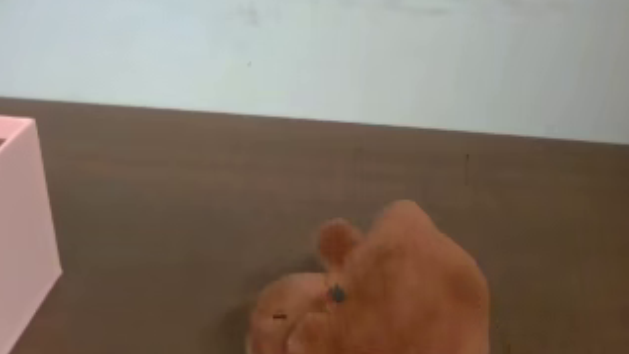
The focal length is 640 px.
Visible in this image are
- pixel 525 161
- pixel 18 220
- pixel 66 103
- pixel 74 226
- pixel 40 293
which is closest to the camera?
pixel 18 220

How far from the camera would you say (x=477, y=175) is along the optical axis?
54.5cm

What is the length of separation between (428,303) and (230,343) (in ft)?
0.40

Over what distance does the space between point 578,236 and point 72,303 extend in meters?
0.35

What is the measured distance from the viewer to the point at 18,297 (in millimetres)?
338

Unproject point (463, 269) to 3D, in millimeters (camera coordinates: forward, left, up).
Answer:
(287, -67, -42)

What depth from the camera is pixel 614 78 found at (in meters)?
0.60

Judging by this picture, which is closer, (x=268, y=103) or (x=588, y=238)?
(x=588, y=238)

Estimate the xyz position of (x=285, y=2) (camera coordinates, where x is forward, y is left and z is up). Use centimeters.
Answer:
(58.9, 2.6, 15.8)

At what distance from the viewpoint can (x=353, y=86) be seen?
24.55 inches

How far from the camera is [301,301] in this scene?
0.940ft

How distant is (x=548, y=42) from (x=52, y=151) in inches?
17.61

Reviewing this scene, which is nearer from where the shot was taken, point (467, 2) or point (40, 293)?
point (40, 293)

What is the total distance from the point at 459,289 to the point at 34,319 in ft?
0.77

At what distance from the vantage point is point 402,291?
280mm

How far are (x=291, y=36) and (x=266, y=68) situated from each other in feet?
0.13

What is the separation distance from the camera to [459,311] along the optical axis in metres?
0.28

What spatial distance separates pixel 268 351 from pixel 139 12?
0.42 meters

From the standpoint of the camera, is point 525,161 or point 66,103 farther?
point 66,103

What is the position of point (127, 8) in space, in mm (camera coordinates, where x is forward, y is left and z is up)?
(599, 174, 156)

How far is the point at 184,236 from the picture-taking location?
0.44 meters

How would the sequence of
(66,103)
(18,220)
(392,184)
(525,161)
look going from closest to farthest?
1. (18,220)
2. (392,184)
3. (525,161)
4. (66,103)

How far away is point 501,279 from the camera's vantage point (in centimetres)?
41.5
